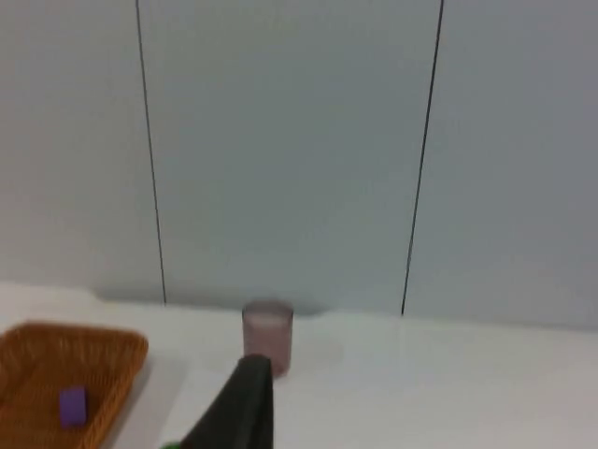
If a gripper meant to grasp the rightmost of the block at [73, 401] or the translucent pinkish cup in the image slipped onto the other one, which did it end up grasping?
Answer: the block
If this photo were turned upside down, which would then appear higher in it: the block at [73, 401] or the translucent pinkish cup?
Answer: the block
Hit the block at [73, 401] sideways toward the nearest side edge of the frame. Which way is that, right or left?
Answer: left
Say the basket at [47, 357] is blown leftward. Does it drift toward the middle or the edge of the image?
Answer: the edge
